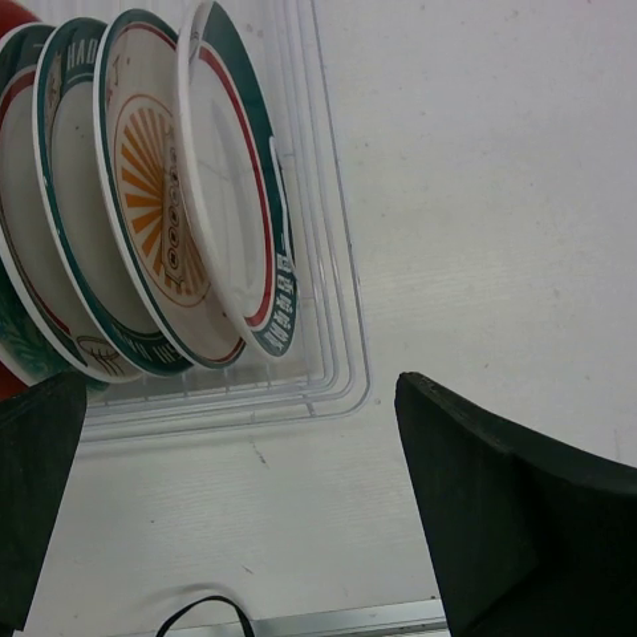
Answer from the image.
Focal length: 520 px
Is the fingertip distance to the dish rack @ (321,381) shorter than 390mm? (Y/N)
Y
